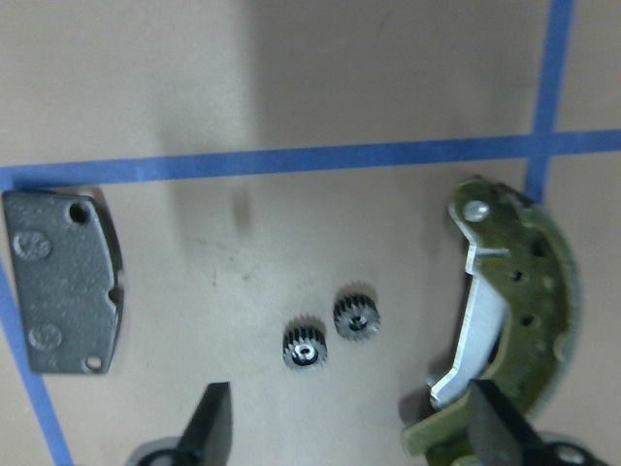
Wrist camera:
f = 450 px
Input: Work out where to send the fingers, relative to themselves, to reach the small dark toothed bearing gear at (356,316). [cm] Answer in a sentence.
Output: Relative to the jaws and in their own frame, the small dark toothed bearing gear at (356,316) is 1cm to the right, 1cm up and 6cm forward.
